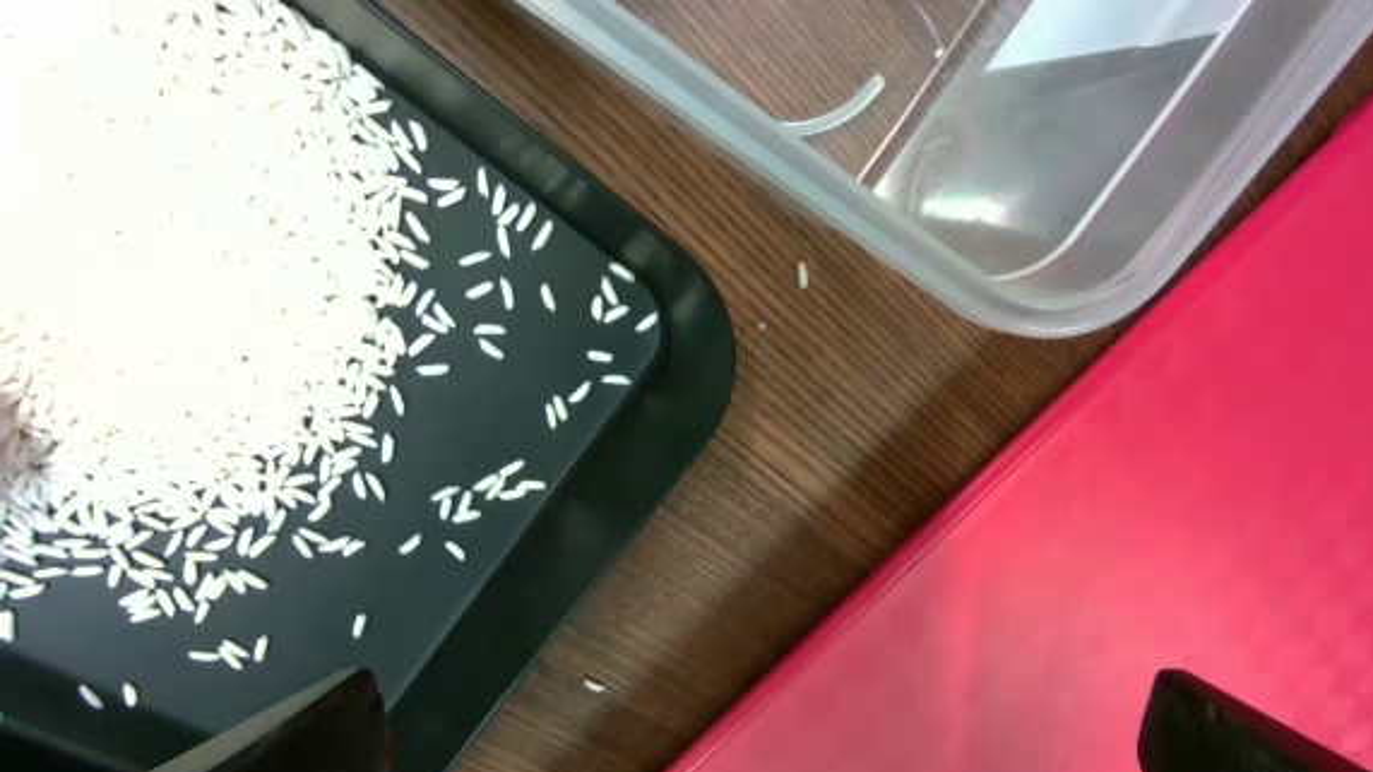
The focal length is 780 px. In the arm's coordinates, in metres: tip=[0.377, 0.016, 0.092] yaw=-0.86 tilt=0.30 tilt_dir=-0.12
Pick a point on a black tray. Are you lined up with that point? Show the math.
Black tray: pixel (650, 361)
Going straight down, the gripper lands at: (675, 470)
Error right in the image ≈ -0.005 m
Error up in the image ≈ 0.026 m
Image right, in the arm's axes = (cos(yaw), sin(yaw)) = (cos(-0.86), sin(-0.86)) = (0.652, -0.758)
Image up, in the arm's axes = (-sin(yaw), cos(yaw)) = (0.758, 0.652)
Move = error right · image right + error up · image up = -0.005 · (0.652, -0.758) + 0.026 · (0.758, 0.652) = (0.016, 0.021) m
Target = tip + move = (0.377, 0.016) + (0.016, 0.021) = (0.393, 0.037) m
Length of the move = √(0.016² + 0.021²) = 0.026 m
Lined up (within 0.02 m)? 0.026 ≥ 0.02, so no
